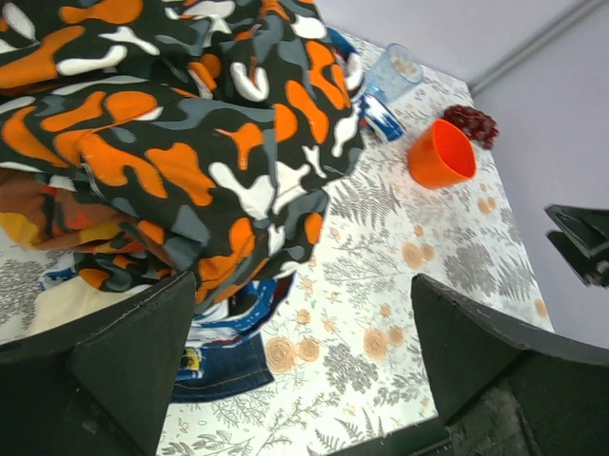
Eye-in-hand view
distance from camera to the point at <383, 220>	59.6 centimeters
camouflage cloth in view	YES
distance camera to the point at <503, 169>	88.5 centimeters
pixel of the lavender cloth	lavender cloth not found
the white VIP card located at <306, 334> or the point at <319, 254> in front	not in frame
